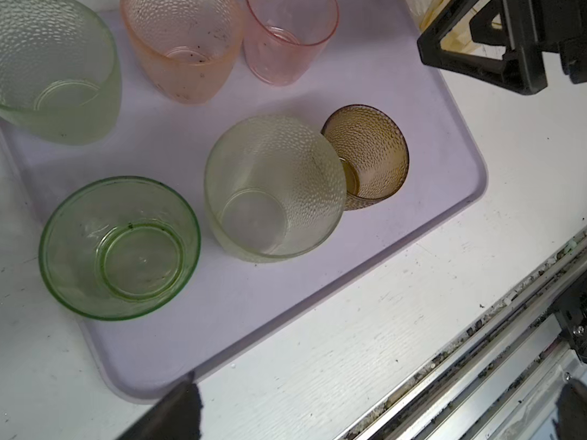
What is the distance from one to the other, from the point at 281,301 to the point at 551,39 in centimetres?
25.6

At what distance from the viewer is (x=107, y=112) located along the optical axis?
27.1 cm

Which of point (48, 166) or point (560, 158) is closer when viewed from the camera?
point (48, 166)

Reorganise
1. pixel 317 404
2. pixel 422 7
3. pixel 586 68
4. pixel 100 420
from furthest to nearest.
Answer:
pixel 422 7, pixel 317 404, pixel 100 420, pixel 586 68

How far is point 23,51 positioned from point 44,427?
8.70 inches

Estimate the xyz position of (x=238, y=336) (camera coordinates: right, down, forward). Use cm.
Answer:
(-3.8, 8.2, 30.6)

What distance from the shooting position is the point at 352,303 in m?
0.332

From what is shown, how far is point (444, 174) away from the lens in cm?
37.6

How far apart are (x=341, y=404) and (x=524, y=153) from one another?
348 mm

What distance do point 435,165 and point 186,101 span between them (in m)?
0.247

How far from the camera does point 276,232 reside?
0.324 metres

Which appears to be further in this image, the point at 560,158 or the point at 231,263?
the point at 560,158

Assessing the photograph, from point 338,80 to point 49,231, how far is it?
0.856 ft

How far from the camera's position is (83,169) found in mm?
305

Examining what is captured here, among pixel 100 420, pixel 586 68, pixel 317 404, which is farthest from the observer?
pixel 317 404

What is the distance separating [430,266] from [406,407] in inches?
4.85

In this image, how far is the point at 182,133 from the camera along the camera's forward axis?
12.78 inches

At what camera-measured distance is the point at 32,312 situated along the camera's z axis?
287mm

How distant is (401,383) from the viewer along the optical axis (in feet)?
1.081

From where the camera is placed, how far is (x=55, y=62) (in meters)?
0.291

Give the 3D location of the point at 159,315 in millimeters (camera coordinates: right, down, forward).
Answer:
(-90, 62, 298)

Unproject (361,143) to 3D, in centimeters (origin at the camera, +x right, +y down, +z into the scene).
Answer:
(6.2, -6.4, 31.9)
